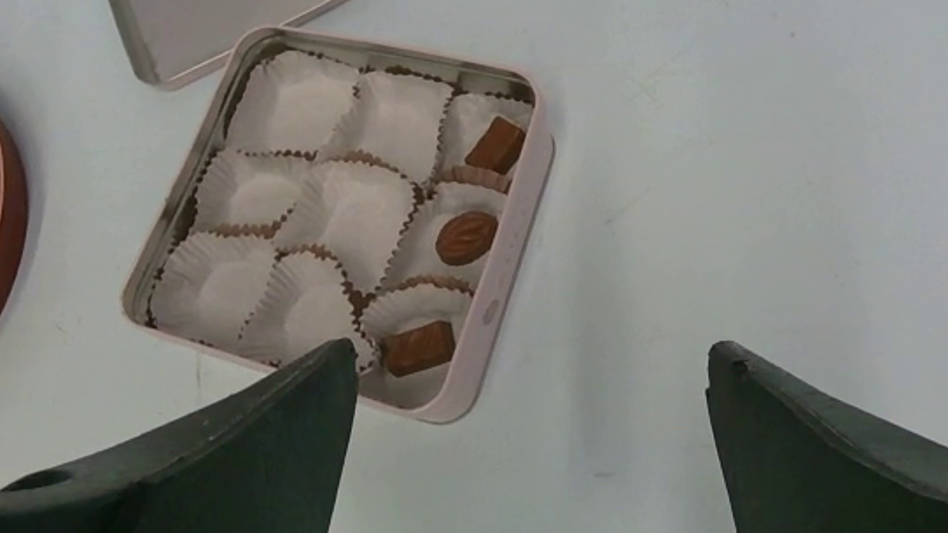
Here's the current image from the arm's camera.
### can u tell if the paper cup at pixel (209, 289) is left or right of gripper
left

### Forward distance along the gripper's axis, fingertips to the paper cup at pixel (209, 289) (m)? Number only.
0.158

